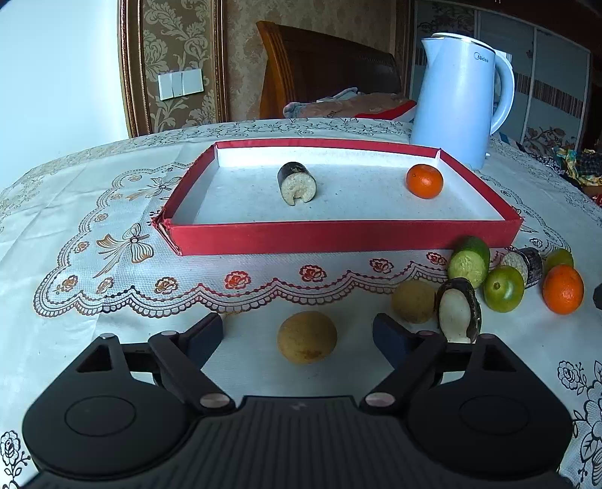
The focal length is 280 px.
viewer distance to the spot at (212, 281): 19.2 cm
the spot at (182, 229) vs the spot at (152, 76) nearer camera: the spot at (182, 229)
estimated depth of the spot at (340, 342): 15.6 cm
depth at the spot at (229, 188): 30.3 cm
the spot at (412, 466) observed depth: 3.8 cm
